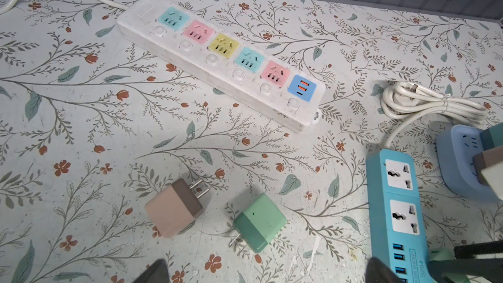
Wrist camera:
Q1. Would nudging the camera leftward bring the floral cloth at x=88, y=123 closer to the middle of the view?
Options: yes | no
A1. yes

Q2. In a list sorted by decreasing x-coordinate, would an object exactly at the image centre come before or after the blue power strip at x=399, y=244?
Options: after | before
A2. after

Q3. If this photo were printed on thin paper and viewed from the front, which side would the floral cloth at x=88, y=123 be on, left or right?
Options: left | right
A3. left

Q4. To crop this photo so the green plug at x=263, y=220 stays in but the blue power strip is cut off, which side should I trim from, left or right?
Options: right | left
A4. right

